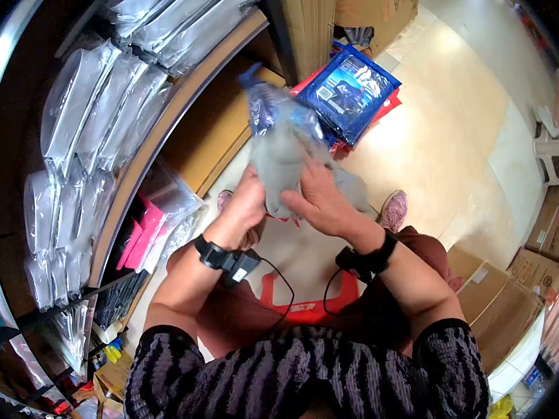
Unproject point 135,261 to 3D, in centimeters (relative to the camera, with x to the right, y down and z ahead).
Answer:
(-52.3, 19.0, 64.0)

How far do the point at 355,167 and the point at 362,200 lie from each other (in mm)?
402

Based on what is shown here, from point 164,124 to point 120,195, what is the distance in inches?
7.34

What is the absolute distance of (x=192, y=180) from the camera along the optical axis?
774 mm

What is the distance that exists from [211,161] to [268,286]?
1.724 feet

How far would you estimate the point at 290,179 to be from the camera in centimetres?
26.8

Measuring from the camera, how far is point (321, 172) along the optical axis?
32.8cm

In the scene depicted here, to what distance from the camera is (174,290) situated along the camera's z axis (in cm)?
29.0

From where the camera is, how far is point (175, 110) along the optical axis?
1.125 ft

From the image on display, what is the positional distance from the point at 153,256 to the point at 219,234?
1.875 ft

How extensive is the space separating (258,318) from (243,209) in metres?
0.294

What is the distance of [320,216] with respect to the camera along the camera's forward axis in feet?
0.941

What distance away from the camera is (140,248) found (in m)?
0.613

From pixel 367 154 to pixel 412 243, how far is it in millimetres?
467

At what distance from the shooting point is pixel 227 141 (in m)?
0.771

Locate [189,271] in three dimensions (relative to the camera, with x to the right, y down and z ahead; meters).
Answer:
(-0.136, 0.095, 0.298)

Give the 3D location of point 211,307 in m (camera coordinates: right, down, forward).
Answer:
(-0.154, 0.226, 0.441)

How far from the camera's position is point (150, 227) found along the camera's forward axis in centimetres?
58.1
